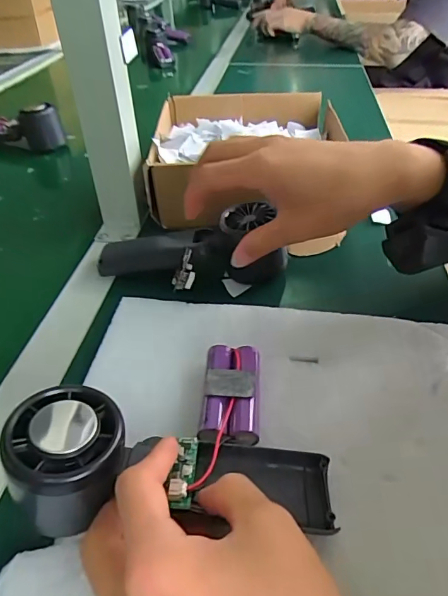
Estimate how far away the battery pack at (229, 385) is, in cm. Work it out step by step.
Edge pixels: (230, 347), (228, 443)
Actual size ≈ 6.0 cm
Size in the image = √((230 − 228)² + (443 − 347)²) = 96 px
Focal length ≈ 440 px
Depth = focal length × actual size ÷ size in the image = 440 × 6.0 ÷ 96 = 27.5 cm
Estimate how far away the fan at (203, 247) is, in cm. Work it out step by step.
Edge pixels: (97, 265), (275, 215)
Actual size ≈ 16.0 cm
Size in the image = √((275 − 97)² + (265 − 215)²) = 185 px
Depth = focal length × actual size ÷ size in the image = 440 × 16.0 ÷ 185 = 38.1 cm
